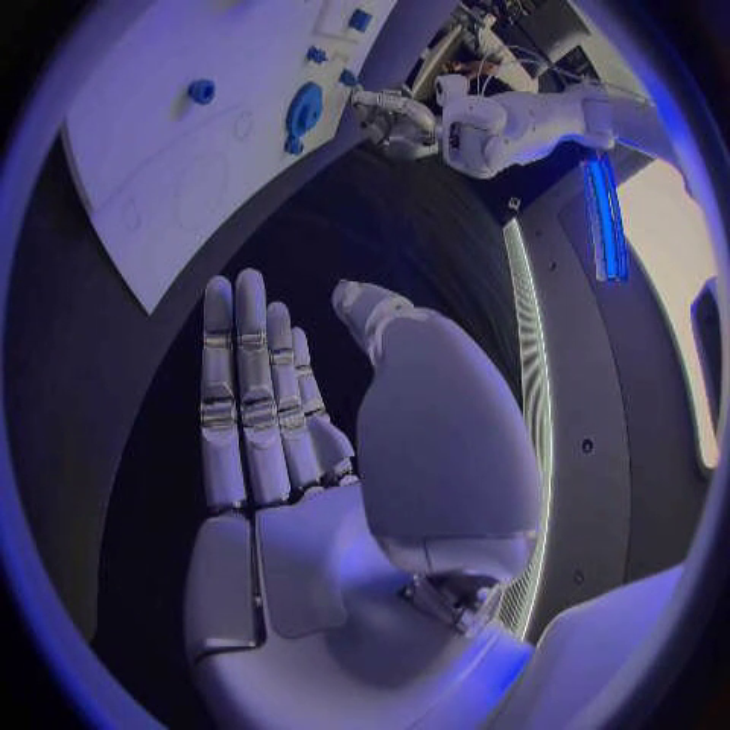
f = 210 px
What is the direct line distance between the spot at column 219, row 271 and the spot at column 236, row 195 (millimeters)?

About 107 millimeters apart.

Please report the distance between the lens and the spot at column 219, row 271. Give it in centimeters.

Maybe 25.3 centimeters.

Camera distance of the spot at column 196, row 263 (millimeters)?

Close to 195 millimeters.

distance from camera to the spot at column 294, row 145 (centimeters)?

Roughly 20.5 centimeters from the viewpoint.

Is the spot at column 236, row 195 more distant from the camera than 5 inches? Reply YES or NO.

YES

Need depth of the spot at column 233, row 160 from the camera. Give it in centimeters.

Its depth is about 14.2 centimeters.

